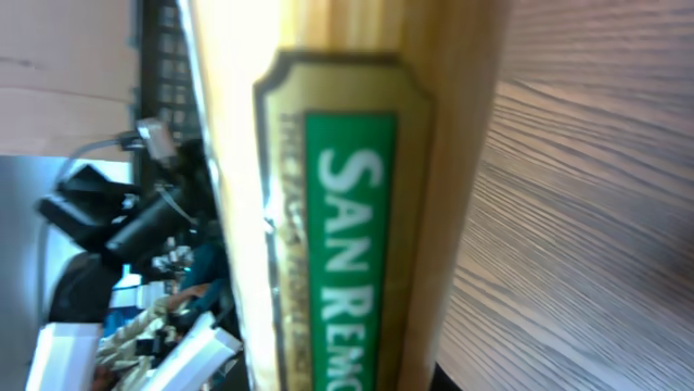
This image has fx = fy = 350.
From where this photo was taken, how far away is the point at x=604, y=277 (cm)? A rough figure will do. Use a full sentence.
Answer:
The point at x=604, y=277 has a depth from the camera of 24 cm.
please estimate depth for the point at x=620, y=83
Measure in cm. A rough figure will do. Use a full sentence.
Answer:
The distance between the lens and the point at x=620, y=83 is 23 cm.
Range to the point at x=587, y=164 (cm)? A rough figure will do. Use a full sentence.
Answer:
Seen from the camera, the point at x=587, y=164 lies at a depth of 25 cm.
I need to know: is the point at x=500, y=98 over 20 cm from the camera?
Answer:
Yep
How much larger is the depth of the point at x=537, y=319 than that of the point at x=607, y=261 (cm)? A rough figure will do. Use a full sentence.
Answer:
Compared with the point at x=607, y=261, the point at x=537, y=319 is farther from the lens by 4 cm.
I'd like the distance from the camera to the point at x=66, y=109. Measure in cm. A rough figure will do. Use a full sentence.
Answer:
The image puts the point at x=66, y=109 at a depth of 66 cm.
